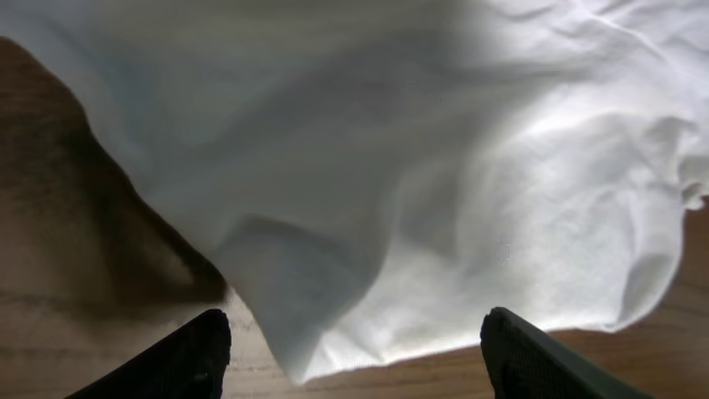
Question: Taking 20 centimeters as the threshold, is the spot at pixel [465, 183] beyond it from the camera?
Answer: No

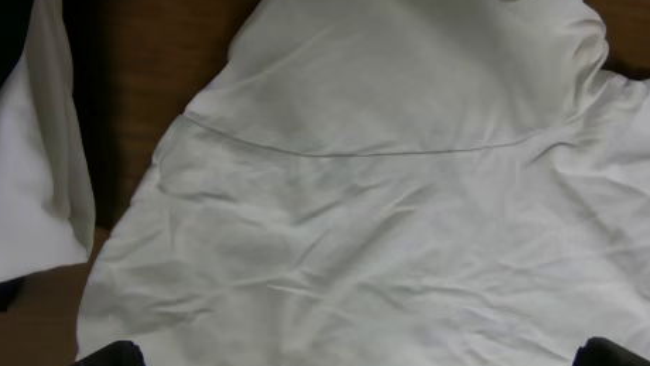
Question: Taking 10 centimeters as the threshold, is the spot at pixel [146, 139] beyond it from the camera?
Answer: Yes

